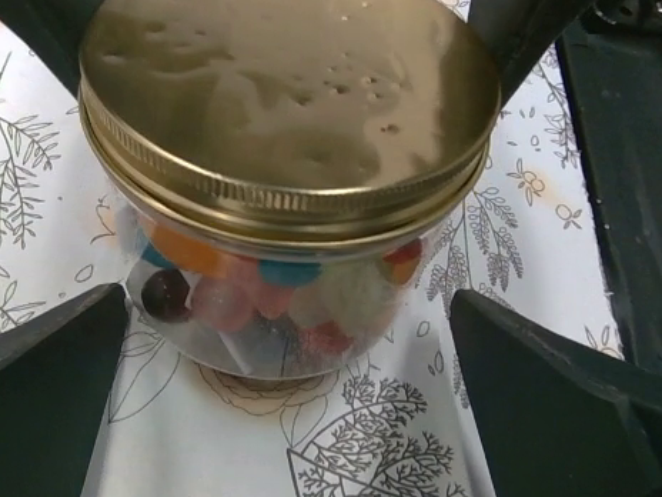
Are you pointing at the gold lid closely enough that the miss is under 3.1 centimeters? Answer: Nope
